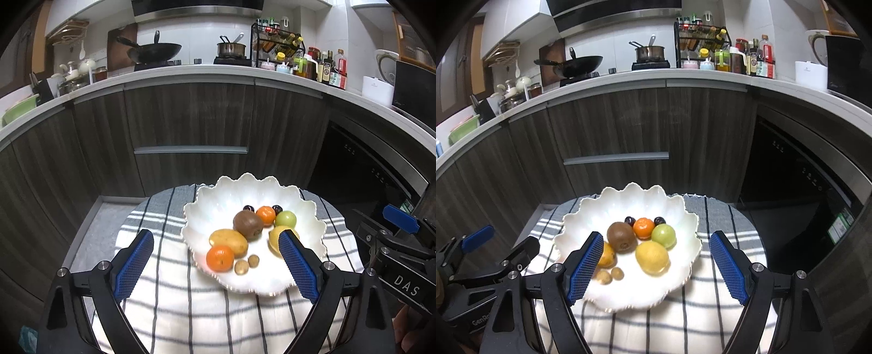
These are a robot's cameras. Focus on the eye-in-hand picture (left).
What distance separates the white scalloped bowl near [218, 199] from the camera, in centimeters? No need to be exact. 38
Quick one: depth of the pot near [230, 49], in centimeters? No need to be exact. 68
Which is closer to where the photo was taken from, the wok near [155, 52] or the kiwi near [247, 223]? kiwi
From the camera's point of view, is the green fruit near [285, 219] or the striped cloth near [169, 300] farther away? green fruit
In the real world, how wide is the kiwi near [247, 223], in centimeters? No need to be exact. 6
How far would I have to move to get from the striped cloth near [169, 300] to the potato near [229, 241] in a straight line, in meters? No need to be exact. 0.15
